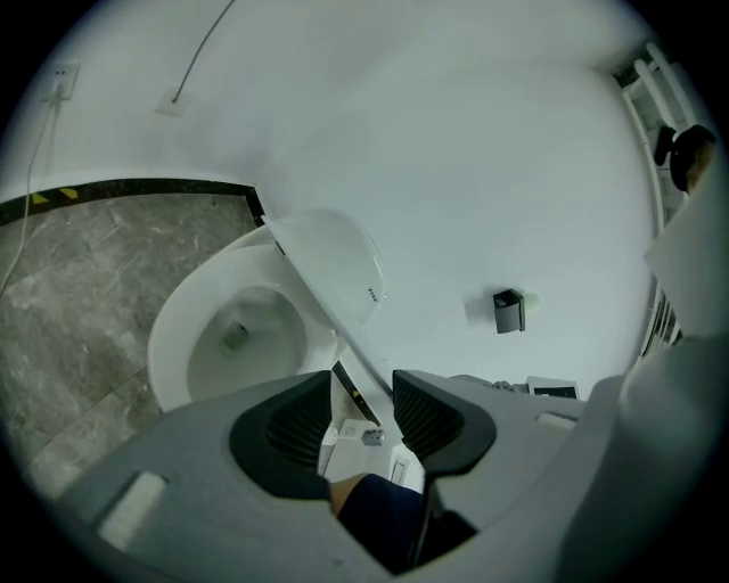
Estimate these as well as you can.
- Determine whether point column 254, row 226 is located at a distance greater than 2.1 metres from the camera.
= No.
